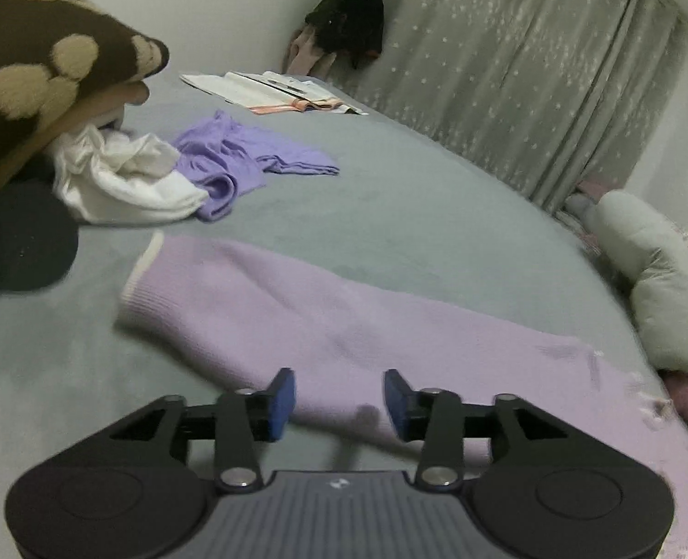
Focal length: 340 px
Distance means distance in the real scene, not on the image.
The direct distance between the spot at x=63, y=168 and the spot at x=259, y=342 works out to twenty-two centimetres.
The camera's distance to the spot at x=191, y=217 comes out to twenty-nine centimetres.
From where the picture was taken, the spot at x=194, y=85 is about sixty-nine centimetres away.
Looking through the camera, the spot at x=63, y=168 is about twenty centimetres away.
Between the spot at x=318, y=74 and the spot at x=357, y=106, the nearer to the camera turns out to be the spot at x=357, y=106.
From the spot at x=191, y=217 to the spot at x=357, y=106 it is one hundred eighteen centimetres.
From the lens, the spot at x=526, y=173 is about two hundred centimetres away.
